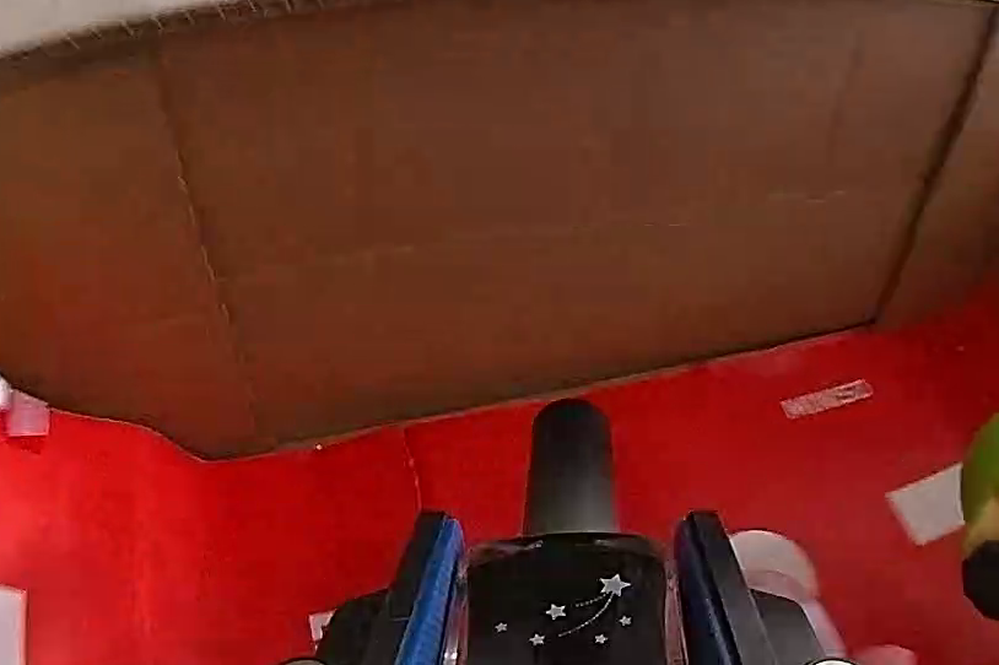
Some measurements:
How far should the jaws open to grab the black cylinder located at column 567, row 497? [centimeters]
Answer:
I'd say 1.4 centimeters.
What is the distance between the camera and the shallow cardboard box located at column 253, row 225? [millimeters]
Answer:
158 millimeters.
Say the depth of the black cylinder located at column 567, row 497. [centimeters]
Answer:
I'd estimate 11.9 centimeters.
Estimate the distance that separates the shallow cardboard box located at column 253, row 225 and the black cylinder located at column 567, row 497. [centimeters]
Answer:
About 9.5 centimeters apart.
